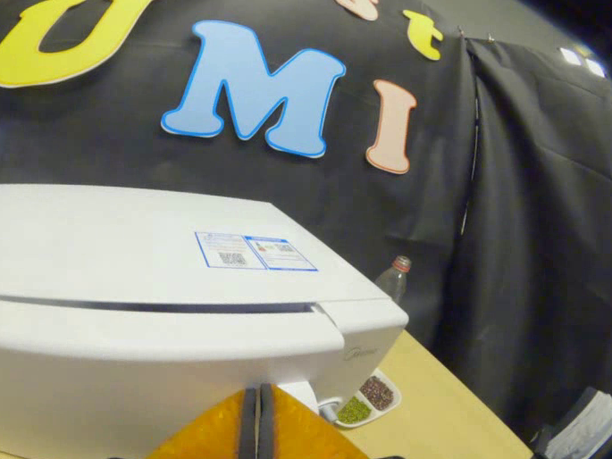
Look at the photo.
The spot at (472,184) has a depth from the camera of 35 in.
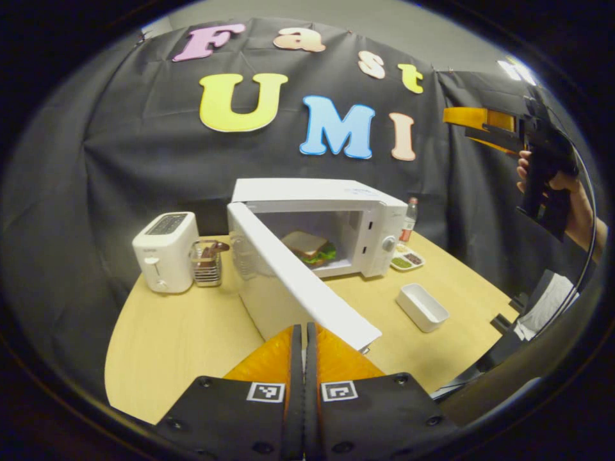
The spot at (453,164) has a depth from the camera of 38 in.
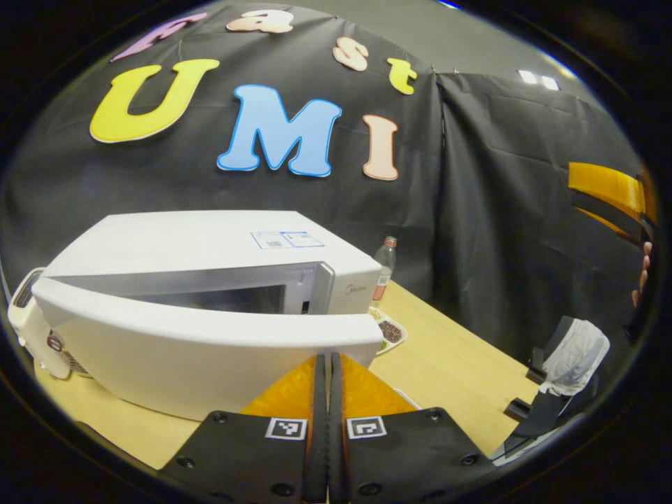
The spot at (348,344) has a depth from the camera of 5 in.
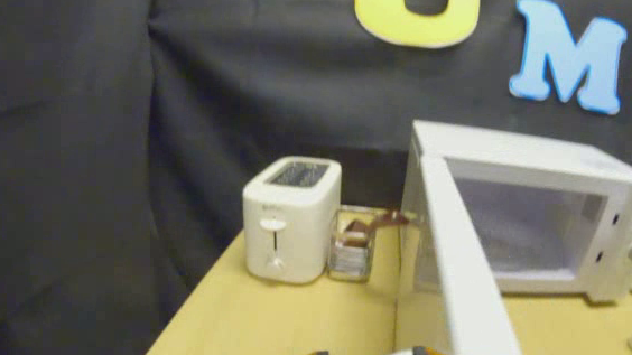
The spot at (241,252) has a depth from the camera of 26 in.
